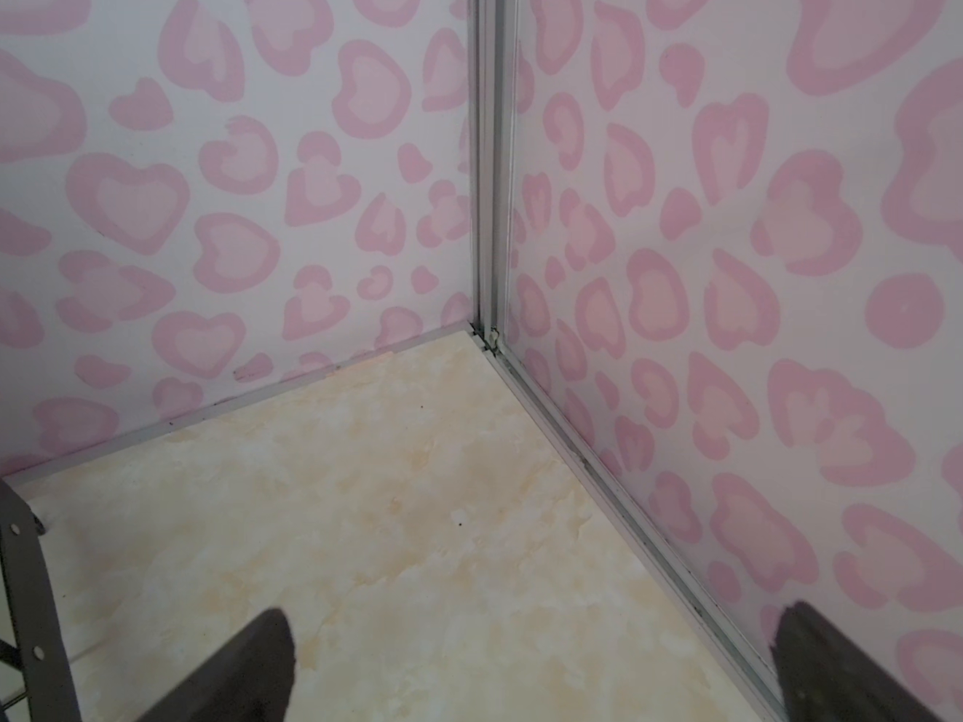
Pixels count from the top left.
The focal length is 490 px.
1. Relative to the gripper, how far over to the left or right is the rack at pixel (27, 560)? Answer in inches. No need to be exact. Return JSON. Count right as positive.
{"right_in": -13}
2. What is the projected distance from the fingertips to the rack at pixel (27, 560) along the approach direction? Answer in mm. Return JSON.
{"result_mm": 168}
